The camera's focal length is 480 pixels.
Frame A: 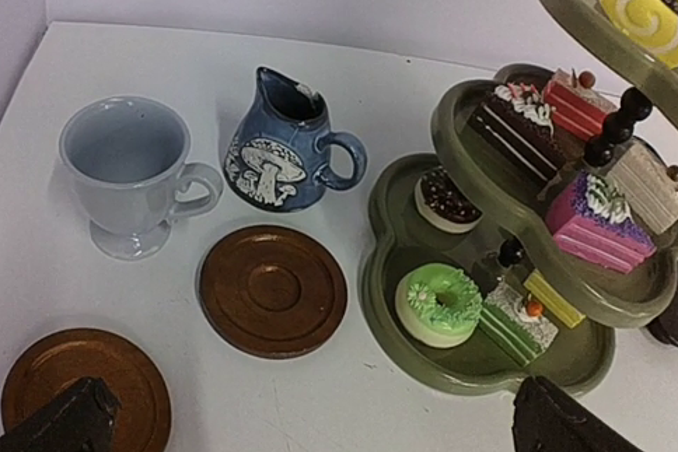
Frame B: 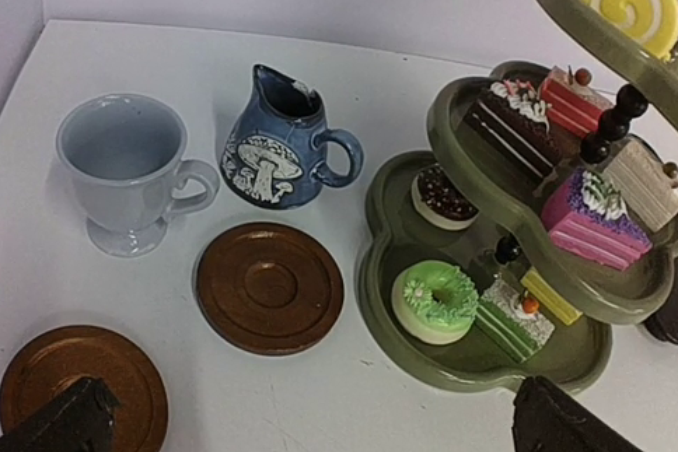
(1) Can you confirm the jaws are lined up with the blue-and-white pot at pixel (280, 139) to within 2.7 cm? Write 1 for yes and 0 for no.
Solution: 0
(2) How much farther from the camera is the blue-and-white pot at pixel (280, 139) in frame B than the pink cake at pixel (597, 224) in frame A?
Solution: 12.4 cm.
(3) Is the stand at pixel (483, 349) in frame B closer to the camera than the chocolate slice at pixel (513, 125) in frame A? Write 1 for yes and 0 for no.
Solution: 0
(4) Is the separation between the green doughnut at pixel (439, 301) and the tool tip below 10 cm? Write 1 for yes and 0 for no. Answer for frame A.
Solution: 0
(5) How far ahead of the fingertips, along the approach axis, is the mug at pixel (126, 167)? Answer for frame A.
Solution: Around 24.1 cm.
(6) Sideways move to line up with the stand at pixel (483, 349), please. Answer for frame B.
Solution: 13.4 cm right.
